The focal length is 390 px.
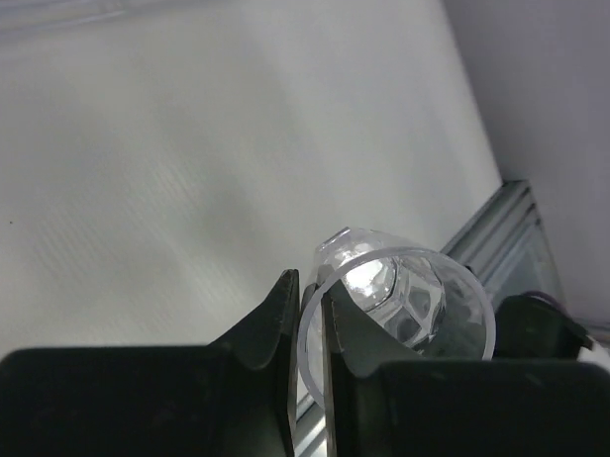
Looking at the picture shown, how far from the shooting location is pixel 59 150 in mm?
250

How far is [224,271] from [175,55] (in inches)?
6.72

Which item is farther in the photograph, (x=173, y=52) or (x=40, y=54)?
(x=173, y=52)

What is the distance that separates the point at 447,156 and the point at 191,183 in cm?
33.3

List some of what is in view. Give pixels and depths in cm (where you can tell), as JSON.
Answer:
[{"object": "desk", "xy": [184, 191], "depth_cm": 29.6}, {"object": "clear glass", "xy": [412, 300]}]

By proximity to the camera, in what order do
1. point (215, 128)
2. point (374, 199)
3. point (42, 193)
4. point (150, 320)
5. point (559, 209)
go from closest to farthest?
point (42, 193)
point (150, 320)
point (215, 128)
point (374, 199)
point (559, 209)

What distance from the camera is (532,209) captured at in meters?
0.614

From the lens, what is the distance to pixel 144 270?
10.95 inches

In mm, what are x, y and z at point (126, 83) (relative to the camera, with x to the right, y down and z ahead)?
(-127, -103, 273)

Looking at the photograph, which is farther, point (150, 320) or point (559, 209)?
point (559, 209)

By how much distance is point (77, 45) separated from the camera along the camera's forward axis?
10.10 inches

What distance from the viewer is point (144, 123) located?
28.0 cm

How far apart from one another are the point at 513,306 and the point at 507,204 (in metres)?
0.258

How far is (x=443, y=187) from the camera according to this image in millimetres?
483

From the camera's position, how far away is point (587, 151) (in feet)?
1.700

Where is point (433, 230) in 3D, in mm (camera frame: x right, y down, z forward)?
(157, 3, 470)

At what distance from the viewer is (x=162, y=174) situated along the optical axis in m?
0.287

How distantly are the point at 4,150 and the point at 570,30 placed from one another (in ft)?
1.915
